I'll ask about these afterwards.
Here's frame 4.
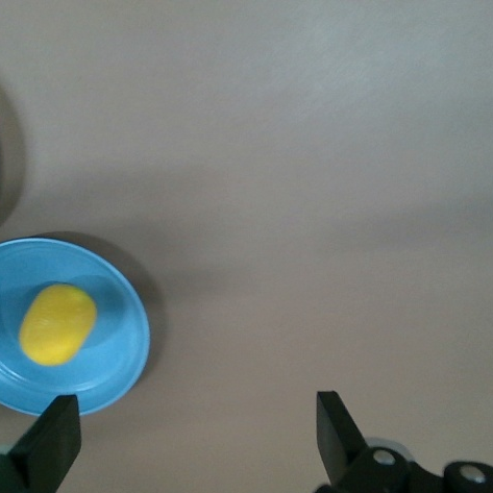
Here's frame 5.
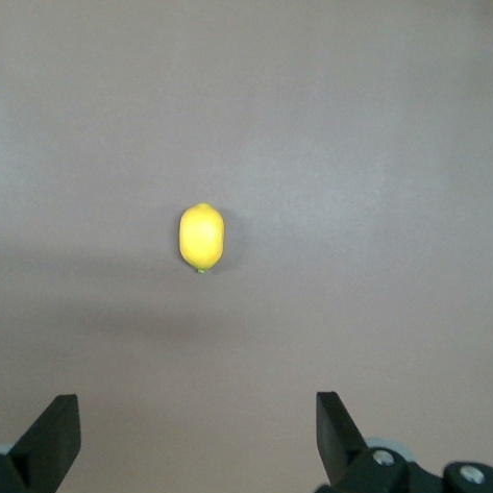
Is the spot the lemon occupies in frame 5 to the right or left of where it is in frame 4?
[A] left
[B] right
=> [B]
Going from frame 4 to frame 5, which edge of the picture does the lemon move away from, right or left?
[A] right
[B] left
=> [B]
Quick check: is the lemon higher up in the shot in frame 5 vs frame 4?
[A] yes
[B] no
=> [A]
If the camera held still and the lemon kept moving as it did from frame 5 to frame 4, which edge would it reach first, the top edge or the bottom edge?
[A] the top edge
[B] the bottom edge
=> [B]
